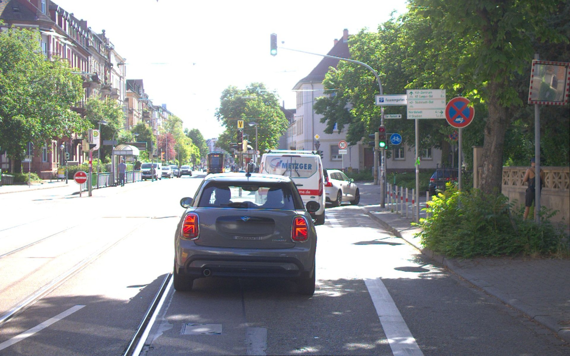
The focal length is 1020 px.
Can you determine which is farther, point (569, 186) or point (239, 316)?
point (569, 186)

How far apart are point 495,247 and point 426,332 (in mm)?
7534

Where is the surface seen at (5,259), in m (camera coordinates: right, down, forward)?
(-4.48, 1.37, 16.42)

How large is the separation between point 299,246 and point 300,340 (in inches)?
102

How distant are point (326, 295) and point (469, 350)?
11.6 feet

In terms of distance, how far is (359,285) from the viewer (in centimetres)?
1364

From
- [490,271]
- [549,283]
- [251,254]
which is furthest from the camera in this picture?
[490,271]

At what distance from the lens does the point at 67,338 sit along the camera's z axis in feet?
29.4

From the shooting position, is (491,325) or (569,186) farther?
(569,186)

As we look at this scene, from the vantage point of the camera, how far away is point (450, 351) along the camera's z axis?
883cm

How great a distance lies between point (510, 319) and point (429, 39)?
3746 centimetres

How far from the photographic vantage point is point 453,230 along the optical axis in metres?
18.0

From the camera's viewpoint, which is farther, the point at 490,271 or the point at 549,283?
the point at 490,271

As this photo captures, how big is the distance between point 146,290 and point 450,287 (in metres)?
4.17

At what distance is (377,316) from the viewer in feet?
35.4

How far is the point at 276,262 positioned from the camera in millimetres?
11482

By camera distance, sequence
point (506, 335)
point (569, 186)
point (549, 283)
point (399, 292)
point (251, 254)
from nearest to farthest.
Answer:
point (506, 335), point (251, 254), point (399, 292), point (549, 283), point (569, 186)

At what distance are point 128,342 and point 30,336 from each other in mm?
924

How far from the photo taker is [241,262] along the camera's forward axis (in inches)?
452

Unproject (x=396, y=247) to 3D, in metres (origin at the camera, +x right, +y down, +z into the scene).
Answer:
(2.30, 1.48, 20.72)

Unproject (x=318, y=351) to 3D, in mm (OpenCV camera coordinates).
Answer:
(299, 1485, 8580)

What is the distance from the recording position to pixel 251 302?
37.6 ft

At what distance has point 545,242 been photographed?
55.0 ft
